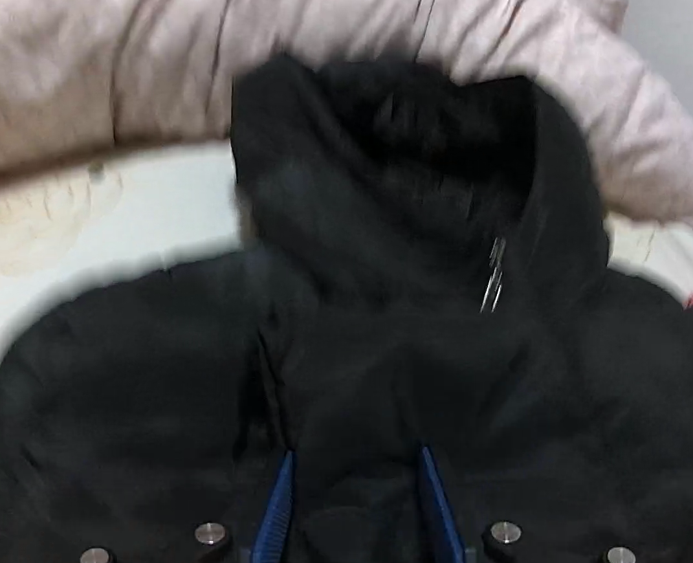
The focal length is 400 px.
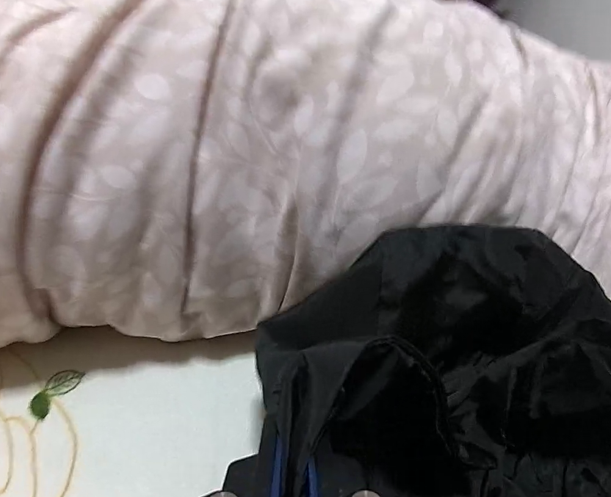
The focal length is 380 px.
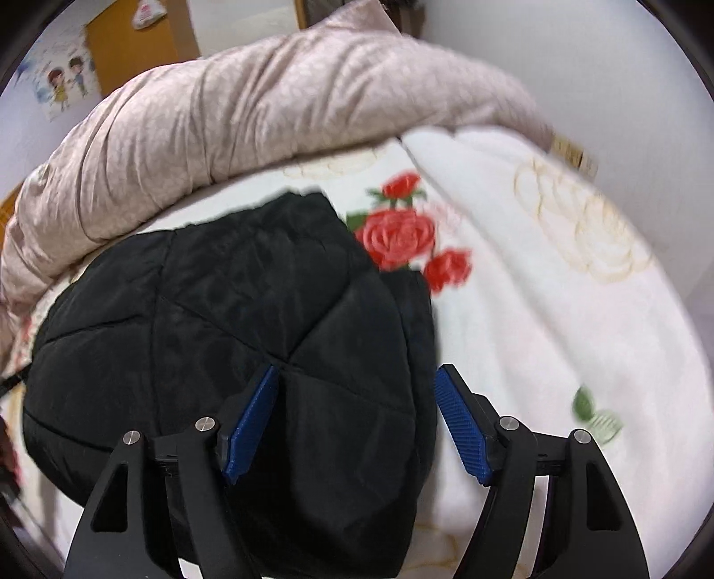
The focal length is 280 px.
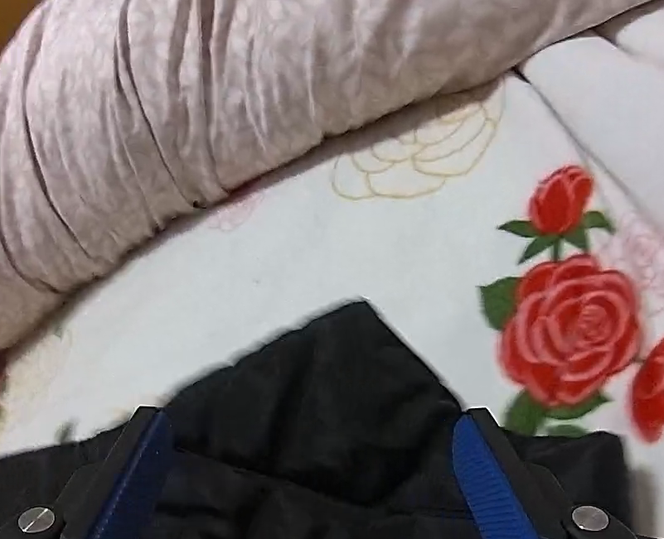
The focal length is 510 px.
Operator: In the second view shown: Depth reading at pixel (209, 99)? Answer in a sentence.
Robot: The estimated depth of pixel (209, 99) from the camera is 19.0 cm.
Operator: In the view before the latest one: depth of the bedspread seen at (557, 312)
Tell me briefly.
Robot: The bedspread seen at (557, 312) sits 18.1 cm from the camera.
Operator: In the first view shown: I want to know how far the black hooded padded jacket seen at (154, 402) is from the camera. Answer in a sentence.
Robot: Seen from the camera, the black hooded padded jacket seen at (154, 402) lies at a depth of 10.9 cm.
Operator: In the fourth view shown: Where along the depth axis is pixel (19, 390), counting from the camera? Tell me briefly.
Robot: Pixel (19, 390) has a depth from the camera of 60.9 cm.
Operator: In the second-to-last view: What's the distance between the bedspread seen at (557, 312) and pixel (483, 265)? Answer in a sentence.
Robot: distance from the bedspread seen at (557, 312) to pixel (483, 265) is roughly 8.2 cm
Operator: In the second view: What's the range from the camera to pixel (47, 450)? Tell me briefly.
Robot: Measured from the camera, pixel (47, 450) is 16.8 cm away.
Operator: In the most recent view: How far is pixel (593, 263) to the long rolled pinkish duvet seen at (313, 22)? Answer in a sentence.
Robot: The 3D distance between pixel (593, 263) and the long rolled pinkish duvet seen at (313, 22) comes to 29.5 cm.
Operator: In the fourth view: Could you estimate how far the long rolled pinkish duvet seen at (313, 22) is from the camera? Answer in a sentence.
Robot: Measured from the camera, the long rolled pinkish duvet seen at (313, 22) is 39.8 cm away.
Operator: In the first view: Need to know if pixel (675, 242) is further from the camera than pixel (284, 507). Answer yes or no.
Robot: Yes
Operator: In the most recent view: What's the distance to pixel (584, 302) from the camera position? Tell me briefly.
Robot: The range from the camera to pixel (584, 302) is 25.2 cm.
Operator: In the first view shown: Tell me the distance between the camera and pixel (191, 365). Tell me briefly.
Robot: The camera sees pixel (191, 365) at a depth of 11.8 cm.
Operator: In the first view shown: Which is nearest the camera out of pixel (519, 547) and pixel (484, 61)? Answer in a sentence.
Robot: Comparing pixel (519, 547) with pixel (484, 61), the nearer to the camera is pixel (519, 547).
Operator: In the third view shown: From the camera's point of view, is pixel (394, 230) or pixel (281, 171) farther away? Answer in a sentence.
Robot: Between pixel (281, 171) and pixel (394, 230), the one lying at greater depth is pixel (281, 171).
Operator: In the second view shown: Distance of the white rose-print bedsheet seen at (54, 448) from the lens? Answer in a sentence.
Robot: The depth at the white rose-print bedsheet seen at (54, 448) is 17.1 cm.
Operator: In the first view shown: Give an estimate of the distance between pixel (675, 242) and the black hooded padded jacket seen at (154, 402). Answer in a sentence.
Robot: Pixel (675, 242) and the black hooded padded jacket seen at (154, 402) are 54.5 cm apart.
